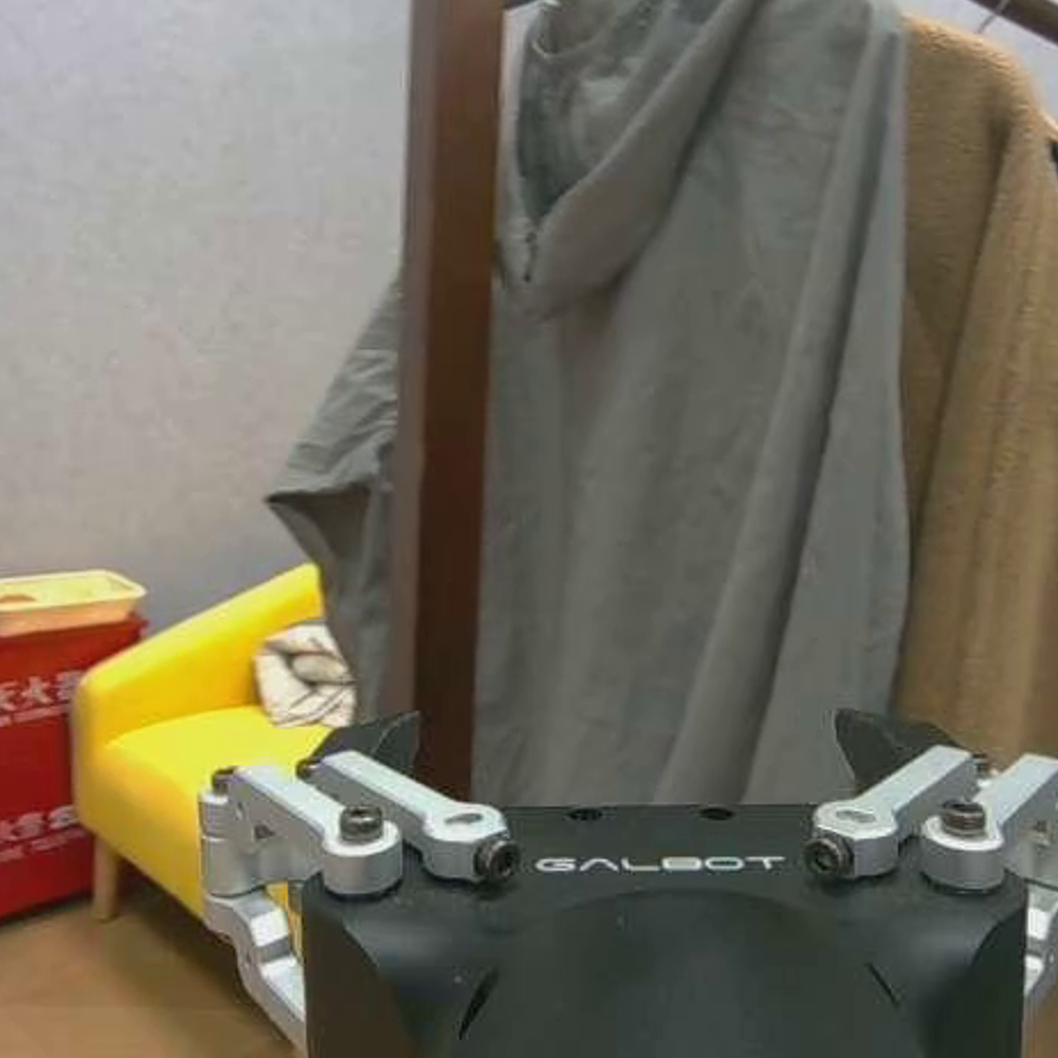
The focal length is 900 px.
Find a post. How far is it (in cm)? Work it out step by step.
Pixel: (446, 542)
Edges: (400, 375), (484, 379)
Apparent span = sqrt((484 - 400)^2 + (379 - 375)^2) = 84 px
Physical span: about 4.3 cm
Depth = focal length * physical span / apparent span = 900 * 4.3 / 84 = 46.1 cm
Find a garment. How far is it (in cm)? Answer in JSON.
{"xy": [700, 533], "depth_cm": 39.6}
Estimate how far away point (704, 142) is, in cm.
39.5
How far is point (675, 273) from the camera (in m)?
0.404
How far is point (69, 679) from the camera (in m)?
1.693
